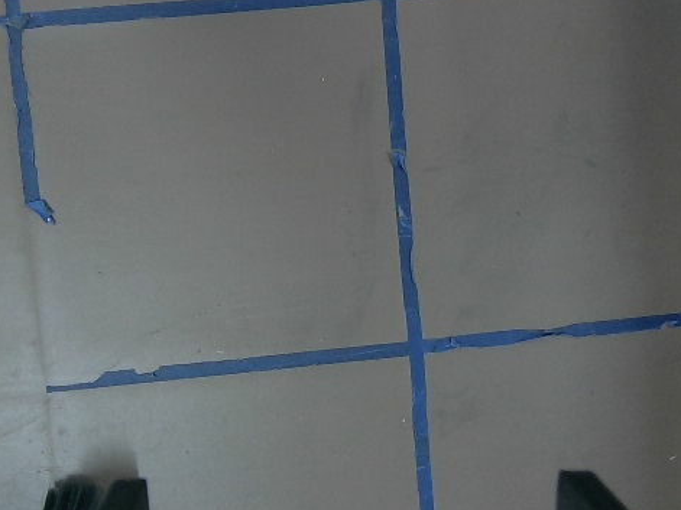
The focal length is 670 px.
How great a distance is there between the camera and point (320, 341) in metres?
0.459

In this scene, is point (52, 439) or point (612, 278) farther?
point (612, 278)

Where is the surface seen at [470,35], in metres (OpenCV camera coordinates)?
(0.086, -0.146, 0.451)

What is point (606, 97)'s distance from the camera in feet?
1.525

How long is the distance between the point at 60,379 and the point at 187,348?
8.8 centimetres

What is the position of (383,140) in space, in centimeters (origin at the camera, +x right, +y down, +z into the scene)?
(2.9, -7.6, 45.1)

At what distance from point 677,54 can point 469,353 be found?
24.7 cm

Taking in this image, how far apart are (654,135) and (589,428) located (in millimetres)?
208

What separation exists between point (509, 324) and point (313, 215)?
6.11 inches

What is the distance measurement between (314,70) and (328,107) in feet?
0.086

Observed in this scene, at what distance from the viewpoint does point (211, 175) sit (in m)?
0.440

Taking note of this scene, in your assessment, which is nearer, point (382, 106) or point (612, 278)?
point (382, 106)

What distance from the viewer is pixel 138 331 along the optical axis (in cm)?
44.5

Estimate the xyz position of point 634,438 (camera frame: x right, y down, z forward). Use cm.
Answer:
(20.7, 13.0, 49.0)

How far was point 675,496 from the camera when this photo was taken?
0.498 meters

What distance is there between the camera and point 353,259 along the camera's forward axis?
0.456 metres

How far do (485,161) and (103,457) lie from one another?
0.328m

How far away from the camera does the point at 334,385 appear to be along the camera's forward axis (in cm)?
46.3

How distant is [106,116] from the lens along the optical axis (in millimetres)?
429

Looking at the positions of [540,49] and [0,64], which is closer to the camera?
[0,64]

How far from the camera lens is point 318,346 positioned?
45.9 centimetres
